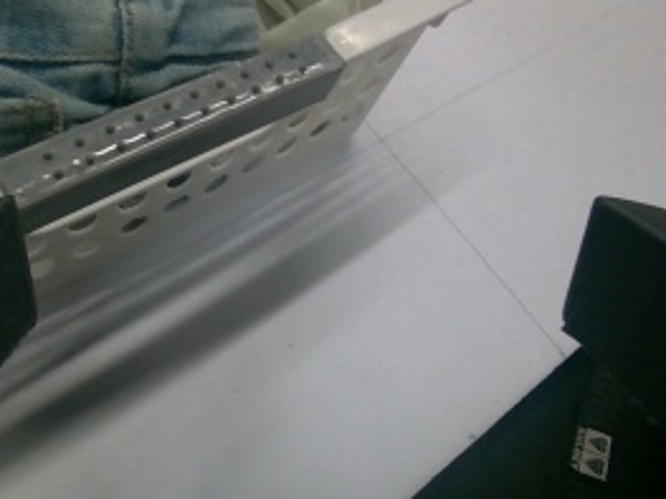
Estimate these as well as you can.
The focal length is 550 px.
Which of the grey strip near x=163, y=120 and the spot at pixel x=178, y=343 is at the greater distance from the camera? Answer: The spot at pixel x=178, y=343 is farther.
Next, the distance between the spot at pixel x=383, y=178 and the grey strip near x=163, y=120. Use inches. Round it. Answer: Around 5 in, point to point.
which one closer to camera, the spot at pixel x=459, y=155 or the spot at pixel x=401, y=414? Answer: The spot at pixel x=401, y=414 is closer to the camera.
